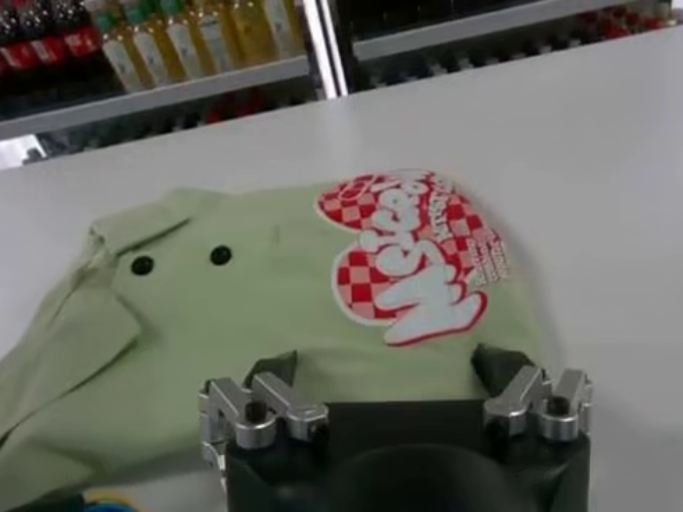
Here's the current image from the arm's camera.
<question>How far is the point at (x=647, y=148) to the point at (x=564, y=182) in m? Use a full sentence.</question>
<answer>The vector from the point at (x=647, y=148) to the point at (x=564, y=182) has a length of 0.079 metres.</answer>
<question>Would you say the point at (x=219, y=96) sits under 0.61 metres away from the camera?</question>
<answer>no</answer>
<question>Tell me the distance between the camera and the point at (x=355, y=152). Give it in m. Use a full sentence.</question>
<answer>The image puts the point at (x=355, y=152) at a depth of 0.438 metres.</answer>
<question>Who is nearer to the camera, the point at (x=187, y=36) or the point at (x=678, y=221)? Use a full sentence.</question>
<answer>Of the point at (x=187, y=36) and the point at (x=678, y=221), the shallower in depth is the point at (x=678, y=221).</answer>
<question>Along the viewing direction, how far away is the point at (x=564, y=182) in m? Use a full sentence.</question>
<answer>In camera coordinates, the point at (x=564, y=182) has a depth of 0.329 metres.</answer>
